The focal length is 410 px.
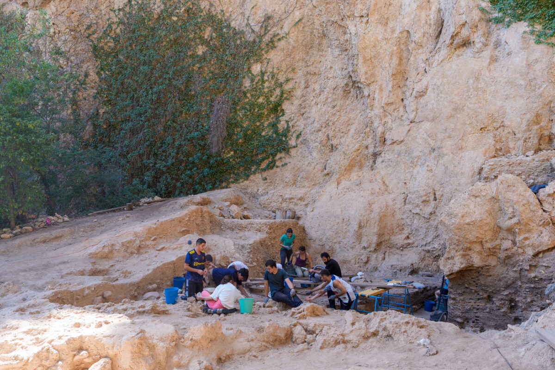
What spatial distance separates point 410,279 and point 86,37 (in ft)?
51.6

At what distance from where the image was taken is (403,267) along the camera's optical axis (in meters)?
11.0

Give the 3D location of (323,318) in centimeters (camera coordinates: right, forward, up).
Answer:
(73, 647, -209)

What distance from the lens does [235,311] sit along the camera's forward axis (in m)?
6.86

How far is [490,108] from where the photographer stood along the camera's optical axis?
10.0 metres

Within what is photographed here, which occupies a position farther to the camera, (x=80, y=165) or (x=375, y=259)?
(x=80, y=165)

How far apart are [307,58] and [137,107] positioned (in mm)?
7014

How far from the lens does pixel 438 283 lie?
31.7 ft

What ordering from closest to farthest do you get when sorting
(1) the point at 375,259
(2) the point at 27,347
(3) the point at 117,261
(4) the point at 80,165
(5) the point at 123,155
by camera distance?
(2) the point at 27,347 → (3) the point at 117,261 → (1) the point at 375,259 → (4) the point at 80,165 → (5) the point at 123,155

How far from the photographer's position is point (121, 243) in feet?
31.2

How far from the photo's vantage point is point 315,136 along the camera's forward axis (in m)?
14.7

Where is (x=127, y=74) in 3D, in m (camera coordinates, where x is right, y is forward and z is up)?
(-6.04, 16.59, 4.44)

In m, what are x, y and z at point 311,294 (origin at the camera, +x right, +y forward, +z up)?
(0.71, 8.74, -2.33)

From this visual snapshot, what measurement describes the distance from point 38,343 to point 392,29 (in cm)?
1159

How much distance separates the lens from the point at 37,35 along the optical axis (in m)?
11.6

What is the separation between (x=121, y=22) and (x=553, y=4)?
15.0 meters

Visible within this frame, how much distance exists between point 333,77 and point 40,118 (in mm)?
9487

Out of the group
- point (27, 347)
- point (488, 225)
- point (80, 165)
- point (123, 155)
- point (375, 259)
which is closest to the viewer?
point (27, 347)

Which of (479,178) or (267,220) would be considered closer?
(479,178)

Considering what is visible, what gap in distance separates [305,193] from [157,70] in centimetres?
795

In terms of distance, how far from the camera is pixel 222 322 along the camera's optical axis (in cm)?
627

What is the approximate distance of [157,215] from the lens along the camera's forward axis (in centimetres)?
1187

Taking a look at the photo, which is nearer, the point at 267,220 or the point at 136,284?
the point at 136,284
